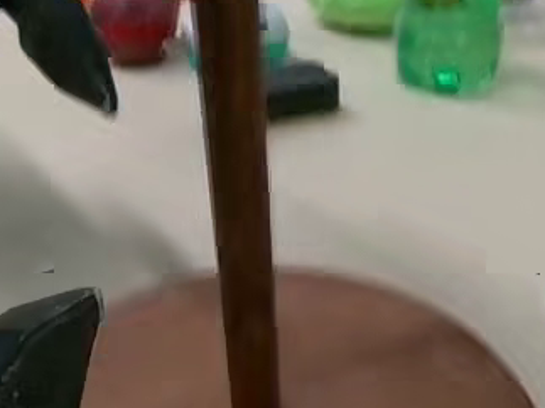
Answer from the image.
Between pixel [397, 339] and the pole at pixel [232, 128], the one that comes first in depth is the pole at pixel [232, 128].
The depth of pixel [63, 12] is 0.205 metres.
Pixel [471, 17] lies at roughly 0.429 metres from the camera.
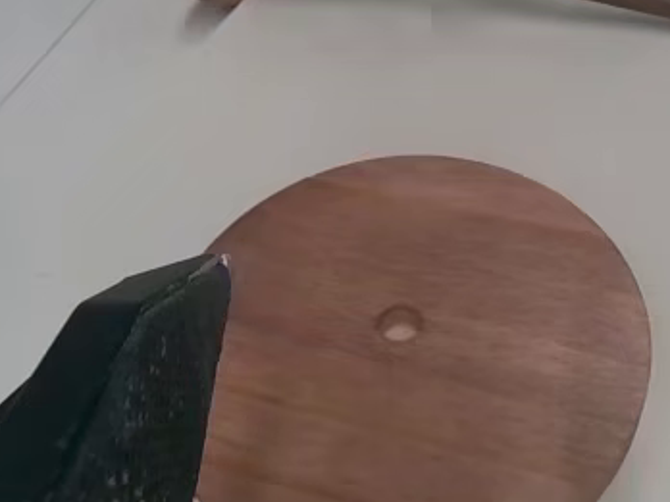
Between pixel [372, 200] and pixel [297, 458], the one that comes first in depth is pixel [297, 458].
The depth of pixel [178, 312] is 0.085 metres.
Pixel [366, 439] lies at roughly 0.207 metres from the camera.
